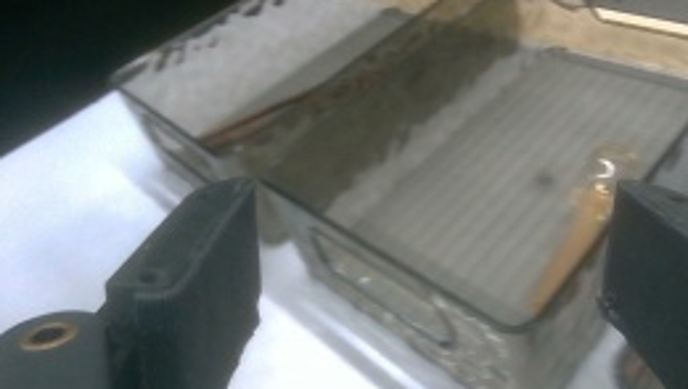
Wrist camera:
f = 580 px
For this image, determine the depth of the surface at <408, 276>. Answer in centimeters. 21.4 centimeters
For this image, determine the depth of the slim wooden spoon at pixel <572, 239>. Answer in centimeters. 29.5 centimeters
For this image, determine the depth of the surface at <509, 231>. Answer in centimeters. 31.0 centimeters
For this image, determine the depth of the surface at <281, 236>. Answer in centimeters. 34.9 centimeters
